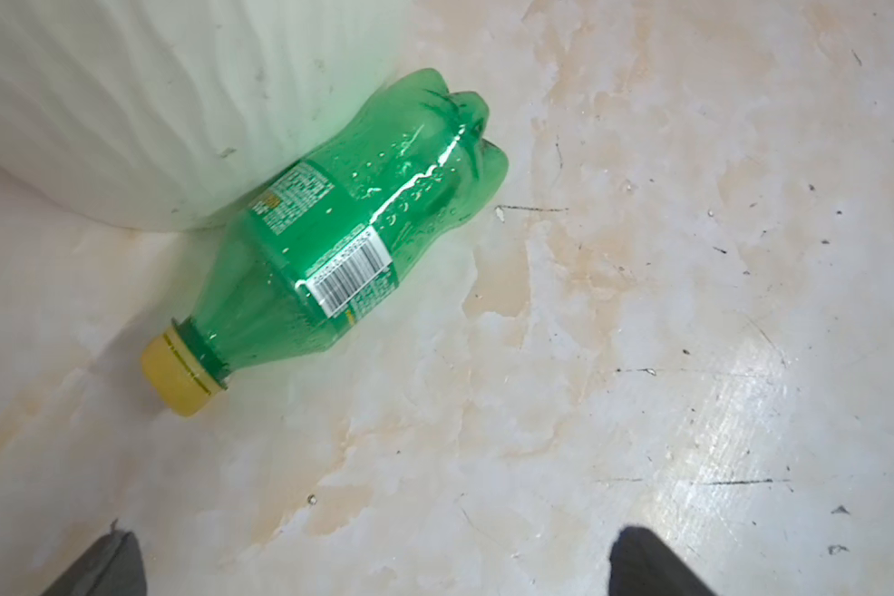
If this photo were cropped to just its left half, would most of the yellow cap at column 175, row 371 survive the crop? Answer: Yes
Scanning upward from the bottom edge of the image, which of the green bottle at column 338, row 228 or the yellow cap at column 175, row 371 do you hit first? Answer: The yellow cap
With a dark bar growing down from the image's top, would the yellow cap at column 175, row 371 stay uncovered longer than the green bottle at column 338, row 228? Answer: Yes
